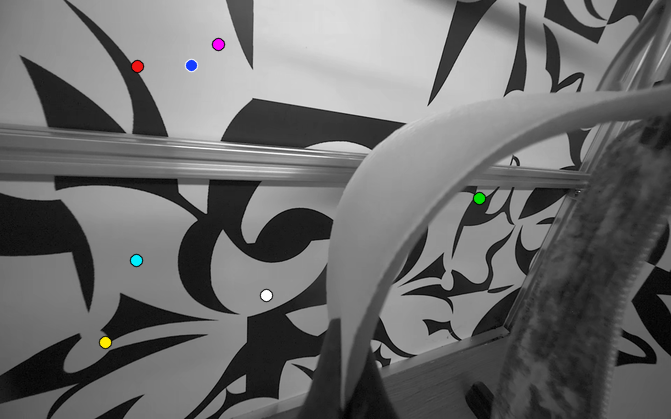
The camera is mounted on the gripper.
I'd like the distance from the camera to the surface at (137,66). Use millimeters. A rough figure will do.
The surface at (137,66) lies at roughly 206 mm from the camera.
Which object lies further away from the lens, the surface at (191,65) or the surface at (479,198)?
Of the two, the surface at (191,65) and the surface at (479,198), the farther is the surface at (479,198).
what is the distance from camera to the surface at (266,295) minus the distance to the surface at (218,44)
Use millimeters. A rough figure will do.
The difference in camera distance, the surface at (266,295) minus the surface at (218,44), is 124 mm.
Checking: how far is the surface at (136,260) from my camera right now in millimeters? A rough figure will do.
Measured from the camera, the surface at (136,260) is 263 mm away.
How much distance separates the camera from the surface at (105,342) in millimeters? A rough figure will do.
From the viewpoint of this photo, the surface at (105,342) is 279 mm away.
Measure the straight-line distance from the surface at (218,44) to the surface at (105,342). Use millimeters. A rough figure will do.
The distance of the surface at (218,44) from the surface at (105,342) is about 345 mm.
